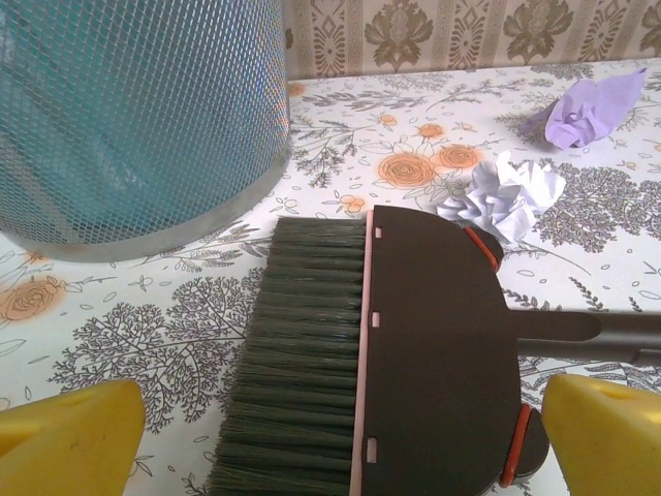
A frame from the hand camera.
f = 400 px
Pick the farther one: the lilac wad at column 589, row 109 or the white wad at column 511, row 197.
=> the lilac wad
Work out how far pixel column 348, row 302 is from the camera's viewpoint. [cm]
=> 19.1 cm
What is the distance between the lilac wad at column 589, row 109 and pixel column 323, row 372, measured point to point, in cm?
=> 25.0 cm
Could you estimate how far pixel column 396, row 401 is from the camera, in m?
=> 0.153 m
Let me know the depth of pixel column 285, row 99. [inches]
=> 10.4 in
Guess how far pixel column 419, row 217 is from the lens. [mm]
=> 222 mm
